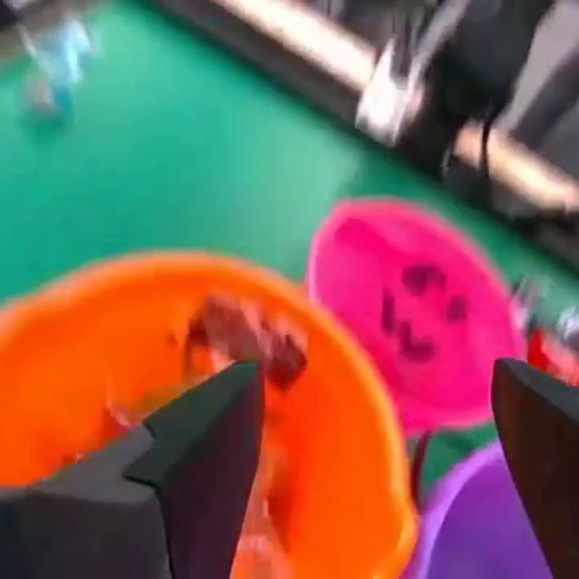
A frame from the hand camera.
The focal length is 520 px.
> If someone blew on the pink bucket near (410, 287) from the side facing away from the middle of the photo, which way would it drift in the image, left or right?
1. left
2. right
1
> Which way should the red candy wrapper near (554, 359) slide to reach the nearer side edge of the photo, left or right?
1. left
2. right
2
